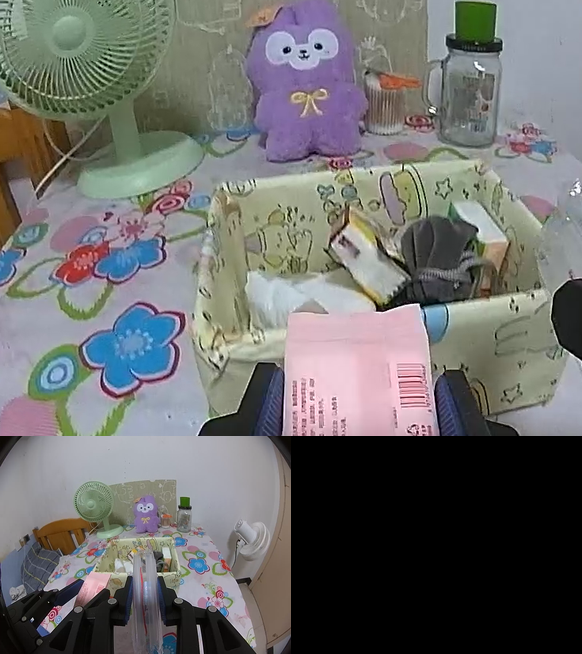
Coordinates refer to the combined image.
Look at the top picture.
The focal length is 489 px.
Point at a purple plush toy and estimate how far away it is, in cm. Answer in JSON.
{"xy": [306, 78], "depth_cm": 55.7}
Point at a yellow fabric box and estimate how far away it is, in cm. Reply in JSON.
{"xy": [518, 333], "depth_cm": 23.2}
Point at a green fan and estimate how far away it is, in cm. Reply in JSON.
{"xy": [78, 48], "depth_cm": 38.8}
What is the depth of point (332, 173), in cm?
33.2
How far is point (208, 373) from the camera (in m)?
0.208
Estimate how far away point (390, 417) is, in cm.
11.3
